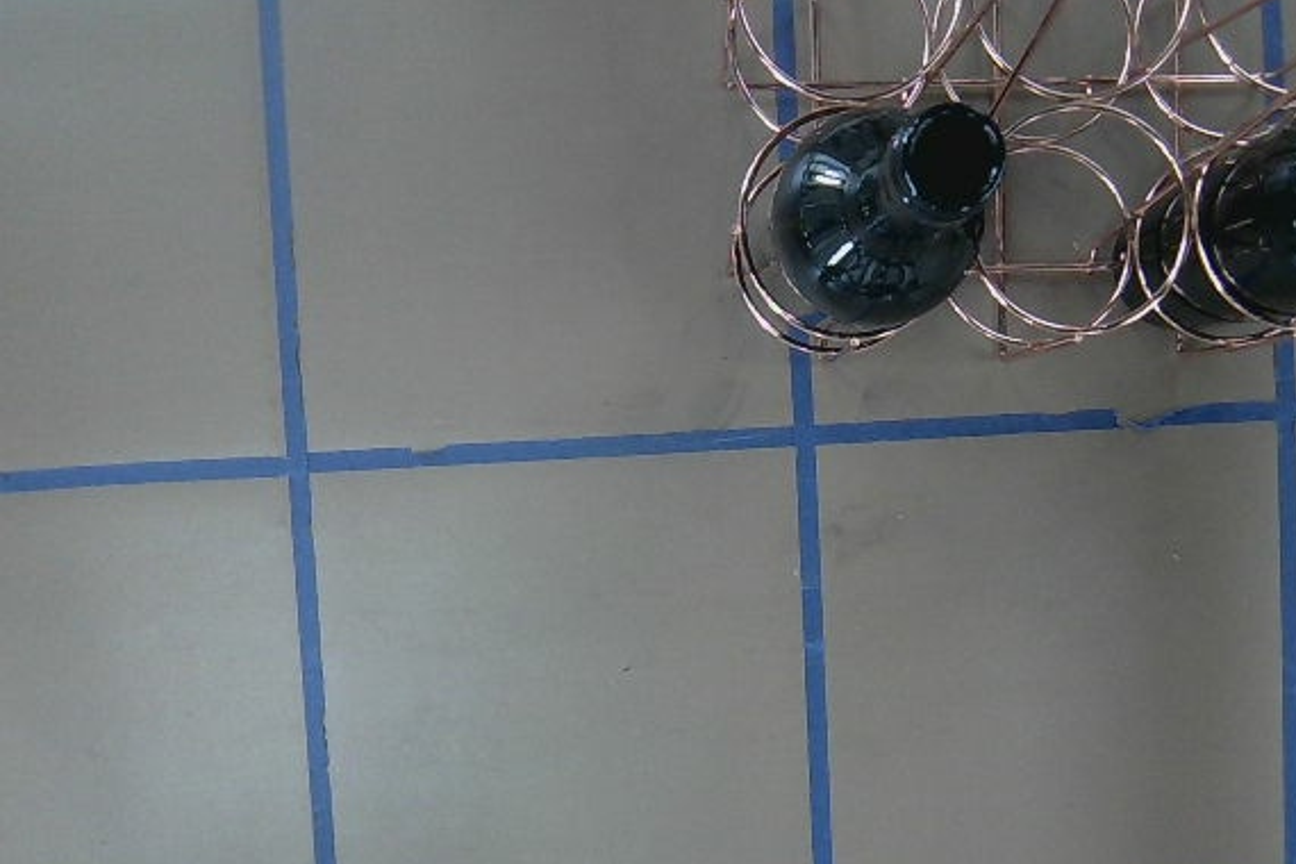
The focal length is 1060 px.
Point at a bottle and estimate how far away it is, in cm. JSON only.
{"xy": [876, 264], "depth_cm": 33.7}
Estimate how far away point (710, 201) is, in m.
0.51
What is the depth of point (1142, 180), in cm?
51.2
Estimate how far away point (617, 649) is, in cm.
51.9
